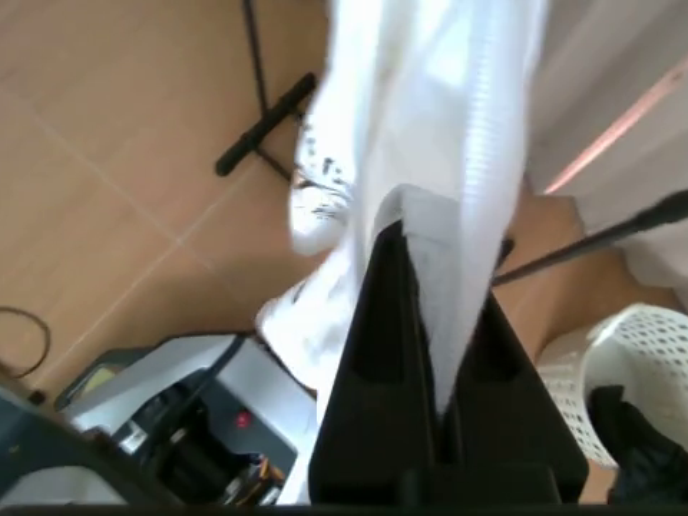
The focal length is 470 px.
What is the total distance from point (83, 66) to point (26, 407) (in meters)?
1.30

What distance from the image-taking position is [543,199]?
134.8 centimetres

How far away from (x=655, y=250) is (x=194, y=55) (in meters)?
1.40

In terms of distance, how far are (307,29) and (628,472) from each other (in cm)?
141.6

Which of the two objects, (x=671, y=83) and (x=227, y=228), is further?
(x=227, y=228)

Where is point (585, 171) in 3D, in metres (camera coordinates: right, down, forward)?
(0.612, -0.219, 1.132)

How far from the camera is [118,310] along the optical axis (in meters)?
1.24

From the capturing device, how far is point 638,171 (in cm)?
106.1

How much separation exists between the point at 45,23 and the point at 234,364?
113.9 cm

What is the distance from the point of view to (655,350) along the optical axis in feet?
3.75

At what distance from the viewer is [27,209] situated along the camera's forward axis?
127.4cm

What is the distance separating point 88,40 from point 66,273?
66.3 centimetres

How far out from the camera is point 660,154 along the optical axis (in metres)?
0.99

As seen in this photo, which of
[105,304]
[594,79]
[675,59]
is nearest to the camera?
[675,59]

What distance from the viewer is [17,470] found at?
32.9 centimetres

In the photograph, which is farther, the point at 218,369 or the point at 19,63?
the point at 19,63

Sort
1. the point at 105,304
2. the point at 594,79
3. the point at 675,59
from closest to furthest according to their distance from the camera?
the point at 675,59 → the point at 594,79 → the point at 105,304

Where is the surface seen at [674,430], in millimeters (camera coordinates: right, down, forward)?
(824, 431, 1089)

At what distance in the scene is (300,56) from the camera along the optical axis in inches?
55.03

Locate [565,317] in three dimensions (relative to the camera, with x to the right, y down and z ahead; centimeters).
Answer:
(63.7, 17.1, 129.0)

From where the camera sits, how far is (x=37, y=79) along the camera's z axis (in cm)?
134.5

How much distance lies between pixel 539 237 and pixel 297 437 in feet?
2.86

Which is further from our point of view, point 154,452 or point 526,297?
point 526,297
